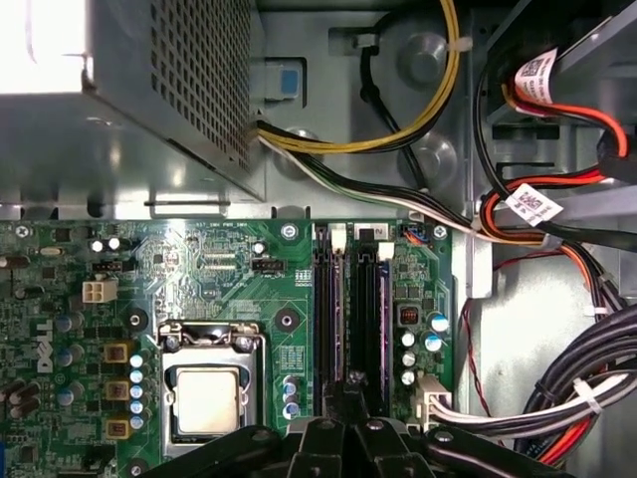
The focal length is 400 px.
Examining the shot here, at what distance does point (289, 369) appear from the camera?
0.19 meters

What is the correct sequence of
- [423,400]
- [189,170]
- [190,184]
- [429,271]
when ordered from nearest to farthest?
[189,170] < [190,184] < [423,400] < [429,271]

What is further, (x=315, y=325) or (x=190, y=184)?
(x=315, y=325)

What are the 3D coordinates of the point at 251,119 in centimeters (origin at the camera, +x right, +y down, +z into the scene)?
(-2.8, -5.3, 16.6)

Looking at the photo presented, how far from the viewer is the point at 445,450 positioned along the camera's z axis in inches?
3.65

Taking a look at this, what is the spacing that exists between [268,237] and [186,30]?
11.4 centimetres

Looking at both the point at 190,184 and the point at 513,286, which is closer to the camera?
the point at 190,184

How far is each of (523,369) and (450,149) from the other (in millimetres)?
121

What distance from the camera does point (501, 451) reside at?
0.301 feet

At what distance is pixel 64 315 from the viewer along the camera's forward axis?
0.622 feet

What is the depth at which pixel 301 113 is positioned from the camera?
0.20 metres

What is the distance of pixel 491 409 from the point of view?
0.20m

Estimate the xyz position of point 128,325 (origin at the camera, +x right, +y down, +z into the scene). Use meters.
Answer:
(-0.093, 0.040, 0.194)

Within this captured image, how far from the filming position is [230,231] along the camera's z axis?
19.3cm

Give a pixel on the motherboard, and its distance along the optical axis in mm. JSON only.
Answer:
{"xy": [250, 330], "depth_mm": 191}

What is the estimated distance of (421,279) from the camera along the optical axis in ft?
0.63

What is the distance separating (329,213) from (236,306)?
6.5 cm

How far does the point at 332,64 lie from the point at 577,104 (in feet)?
0.37
